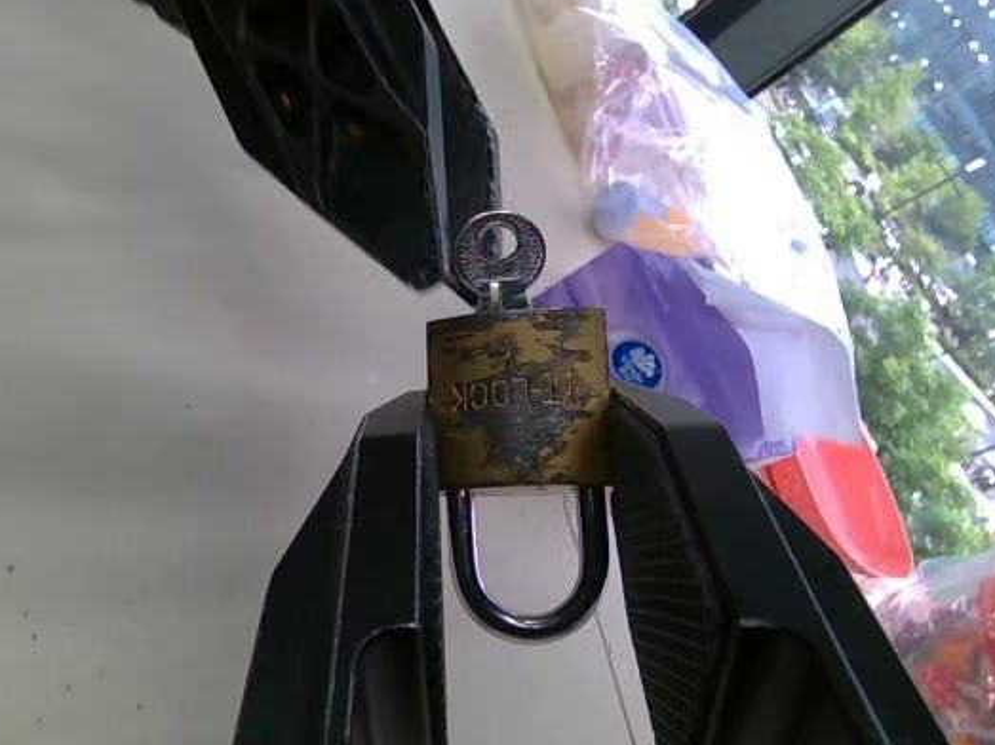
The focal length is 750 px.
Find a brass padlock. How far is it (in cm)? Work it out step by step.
Position in the image: (516, 375)
Edges: (519, 217), (519, 637)
Size in the image = 637 - 217 = 420 px
True size ≈ 5.7 cm
Distance from the camera = focal length · true size / size in the image = 750 · 5.7 / 420 = 10.2 cm
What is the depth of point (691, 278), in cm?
27.0
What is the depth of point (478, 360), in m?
0.096
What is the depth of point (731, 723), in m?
0.063
